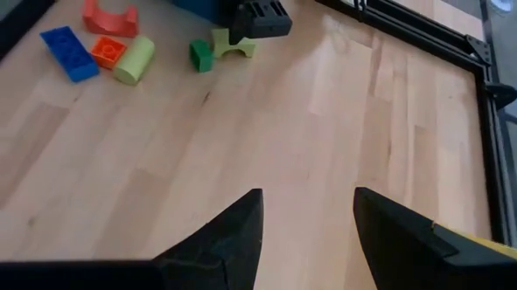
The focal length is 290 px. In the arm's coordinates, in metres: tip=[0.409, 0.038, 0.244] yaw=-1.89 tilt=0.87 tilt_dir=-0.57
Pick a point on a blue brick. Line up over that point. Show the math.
Blue brick: pixel (67, 52)
Spot straight below the gripper: (226, 270)
Error right in the image ≈ -0.211 m
Error up in the image ≈ 0.228 m
Image right, in the arm's axes = (cos(yaw), sin(yaw)) = (cos(-1.89), sin(-1.89)) = (-0.314, -0.949)
Image up, in the arm's axes = (-sin(yaw), cos(yaw)) = (0.949, -0.314)
Move = error right × image right + error up × image up = -0.211 × (-0.314, -0.949) + 0.228 × (0.949, -0.314) = (0.283, 0.129) m
Goal = tip + move = (0.409, 0.038) + (0.283, 0.129) = (0.692, 0.167) m
Length of the move = √(0.283² + 0.129²) = 0.311 m
Already lined up (within 0.02 m)? 0.311 ≥ 0.02, so no
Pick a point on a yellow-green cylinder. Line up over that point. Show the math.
Yellow-green cylinder: pixel (132, 59)
Spot straight below the gripper: (226, 270)
Error right in the image ≈ -0.142 m
Error up in the image ≈ 0.234 m
Image right, in the arm's axes = (cos(yaw), sin(yaw)) = (cos(-1.89), sin(-1.89)) = (-0.314, -0.949)
Image up, in the arm's axes = (-sin(yaw), cos(yaw)) = (0.949, -0.314)
Move = error right × image right + error up × image up = -0.142 × (-0.314, -0.949) + 0.234 × (0.949, -0.314) = (0.267, 0.061) m
Goal = tip + move = (0.409, 0.038) + (0.267, 0.061) = (0.676, 0.099) m
Length of the move = √(0.267² + 0.061²) = 0.274 m
Already lined up (within 0.02 m)? 0.274 ≥ 0.02, so no
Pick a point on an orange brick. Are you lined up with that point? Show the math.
Orange brick: pixel (110, 50)
Spot straight below the gripper: (226, 270)
Error right in the image ≈ -0.171 m
Error up in the image ≈ 0.247 m
Image right, in the arm's axes = (cos(yaw), sin(yaw)) = (cos(-1.89), sin(-1.89)) = (-0.314, -0.949)
Image up, in the arm's axes = (-sin(yaw), cos(yaw)) = (0.949, -0.314)
Move = error right × image right + error up × image up = -0.171 × (-0.314, -0.949) + 0.247 × (0.949, -0.314) = (0.288, 0.085) m
Goal = tip + move = (0.409, 0.038) + (0.288, 0.085) = (0.697, 0.123) m
Length of the move = √(0.288² + 0.085²) = 0.300 m
Lined up (within 0.02 m)? 0.300 ≥ 0.02, so no
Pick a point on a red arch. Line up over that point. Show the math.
Red arch: pixel (111, 16)
Spot straight below the gripper: (226, 270)
Error right in the image ≈ -0.182 m
Error up in the image ≈ 0.300 m
Image right, in the arm's axes = (cos(yaw), sin(yaw)) = (cos(-1.89), sin(-1.89)) = (-0.314, -0.949)
Image up, in the arm's axes = (-sin(yaw), cos(yaw)) = (0.949, -0.314)
Move = error right × image right + error up × image up = -0.182 × (-0.314, -0.949) + 0.300 × (0.949, -0.314) = (0.342, 0.079) m
Goal = tip + move = (0.409, 0.038) + (0.342, 0.079) = (0.751, 0.117) m
Length of the move = √(0.342² + 0.079²) = 0.351 m
Already lined up (within 0.02 m)? 0.351 ≥ 0.02, so no
